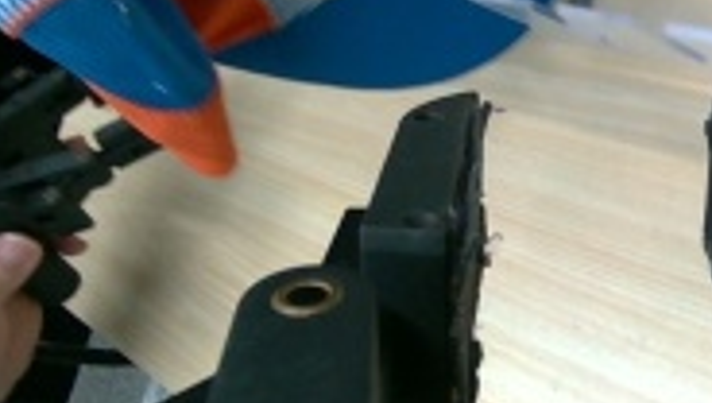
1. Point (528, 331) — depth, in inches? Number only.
12.7
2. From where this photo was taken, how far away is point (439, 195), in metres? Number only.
0.079
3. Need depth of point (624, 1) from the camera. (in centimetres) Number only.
30.2
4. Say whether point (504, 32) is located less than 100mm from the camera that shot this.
No.
